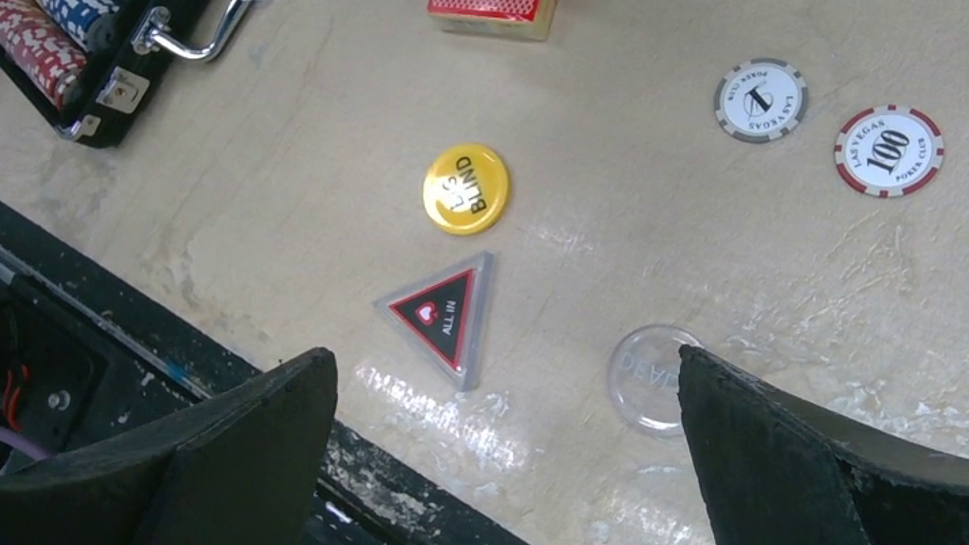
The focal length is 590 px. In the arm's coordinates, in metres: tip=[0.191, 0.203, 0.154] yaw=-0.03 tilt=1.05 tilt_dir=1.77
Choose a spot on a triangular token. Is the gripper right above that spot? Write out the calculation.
Triangular token: at (434, 311)
Going straight down, the gripper lands at: (620, 371)
Gap right in the image ~ -0.094 m
Gap up in the image ~ 0.031 m
Image right, in the arm's axes = (cos(yaw), sin(yaw)) = (cos(-0.03), sin(-0.03)) = (1.000, -0.030)
Image up, in the arm's axes = (-sin(yaw), cos(yaw)) = (0.030, 1.000)
Move = gap right * image right + gap up * image up = -0.094 * (1.000, -0.030) + 0.031 * (0.030, 1.000) = (-0.093, 0.034) m
New position = tip + move = (0.191, 0.203) + (-0.093, 0.034) = (0.098, 0.237) m
Length of the move = sqrt((-0.093)**2 + 0.034**2) = 0.099 m
Lined up (within 0.02 m)? 0.099 >= 0.02, so no
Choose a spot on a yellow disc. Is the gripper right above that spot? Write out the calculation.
Yellow disc: at (466, 178)
Going straight down, the gripper lands at: (620, 371)
Gap right in the image ~ -0.077 m
Gap up in the image ~ 0.102 m
Image right, in the arm's axes = (cos(yaw), sin(yaw)) = (cos(-0.03), sin(-0.03)) = (1.000, -0.030)
Image up, in the arm's axes = (-sin(yaw), cos(yaw)) = (0.030, 1.000)
Move = gap right * image right + gap up * image up = -0.077 * (1.000, -0.030) + 0.102 * (0.030, 1.000) = (-0.074, 0.104) m
New position = tip + move = (0.191, 0.203) + (-0.074, 0.104) = (0.117, 0.307) m
Length of the move = sqrt((-0.074)**2 + 0.104**2) = 0.128 m
Lined up (within 0.02 m)? 0.128 >= 0.02, so no
